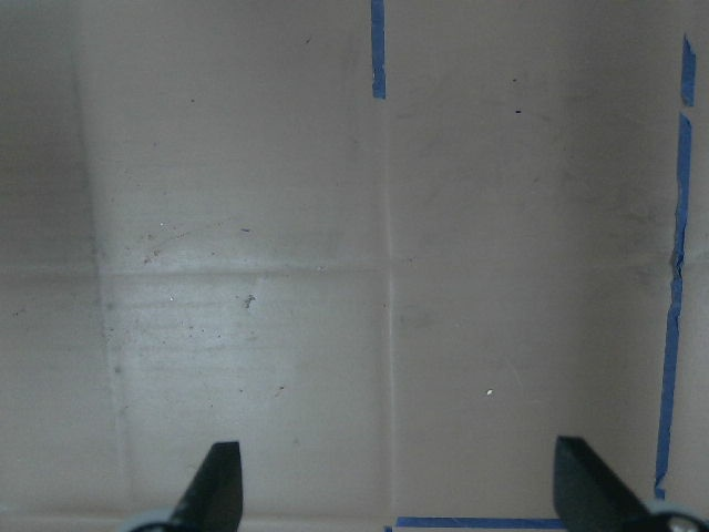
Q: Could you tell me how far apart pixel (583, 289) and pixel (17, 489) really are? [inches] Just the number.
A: 21.6
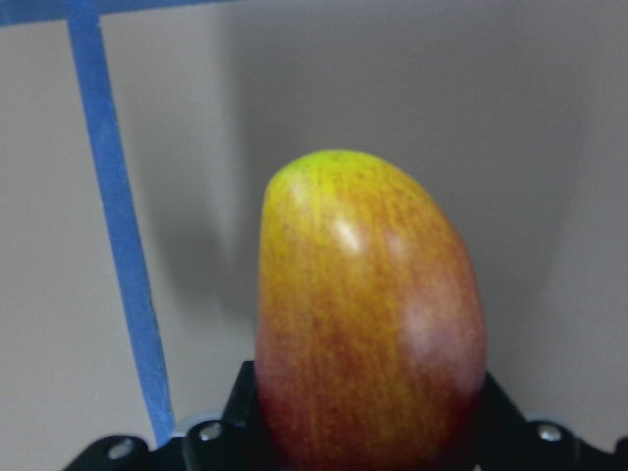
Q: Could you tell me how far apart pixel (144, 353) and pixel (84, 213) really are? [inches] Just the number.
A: 2.2
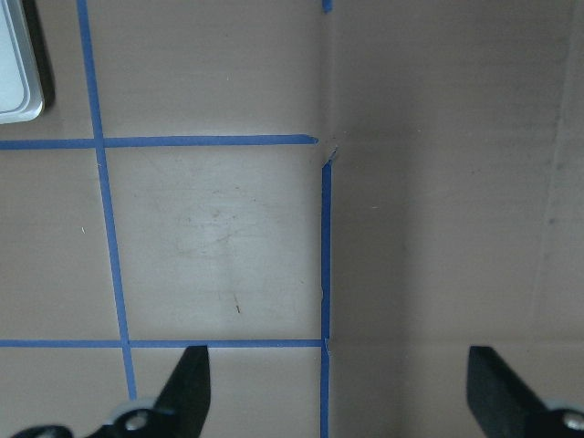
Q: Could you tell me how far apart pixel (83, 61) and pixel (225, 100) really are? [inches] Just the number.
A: 5.8
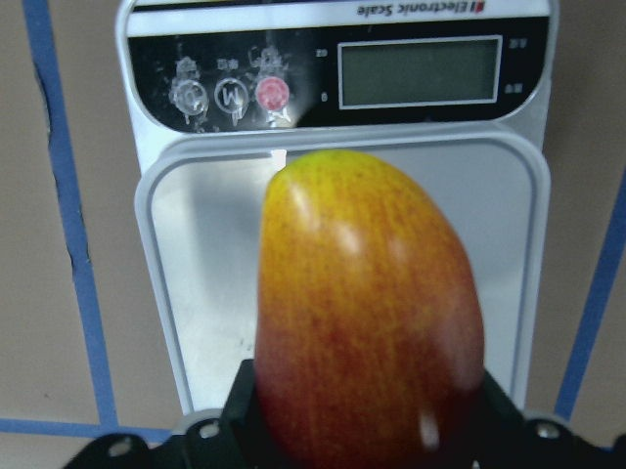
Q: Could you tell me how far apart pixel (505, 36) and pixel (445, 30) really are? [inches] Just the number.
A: 0.8
